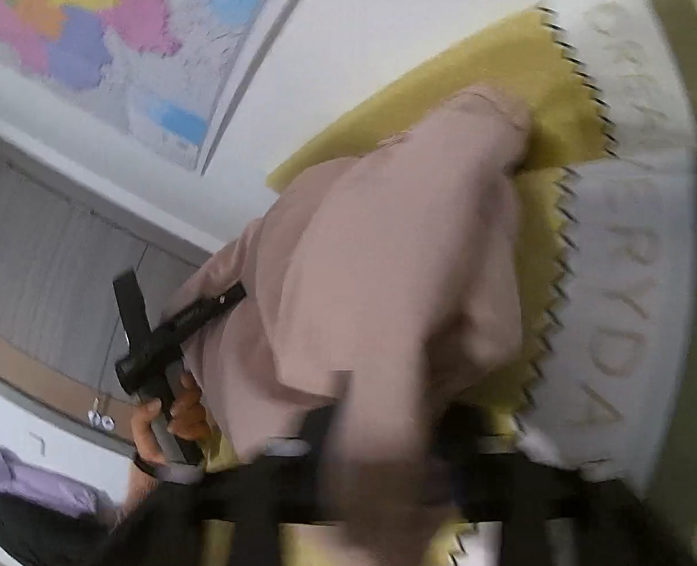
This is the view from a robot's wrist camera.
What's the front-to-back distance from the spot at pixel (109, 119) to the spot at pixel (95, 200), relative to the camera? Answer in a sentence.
The distance from the camera to the spot at pixel (95, 200) exceeds that to the spot at pixel (109, 119) by 60.3 cm.
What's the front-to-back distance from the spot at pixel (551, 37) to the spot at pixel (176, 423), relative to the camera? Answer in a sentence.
The distance from the camera to the spot at pixel (176, 423) exceeds that to the spot at pixel (551, 37) by 17.7 cm.
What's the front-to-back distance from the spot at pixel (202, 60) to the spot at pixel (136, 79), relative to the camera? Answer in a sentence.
The distance from the camera to the spot at pixel (136, 79) exceeds that to the spot at pixel (202, 60) by 6.1 cm.
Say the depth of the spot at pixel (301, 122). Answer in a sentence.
Measured from the camera, the spot at pixel (301, 122) is 31.8 cm away.
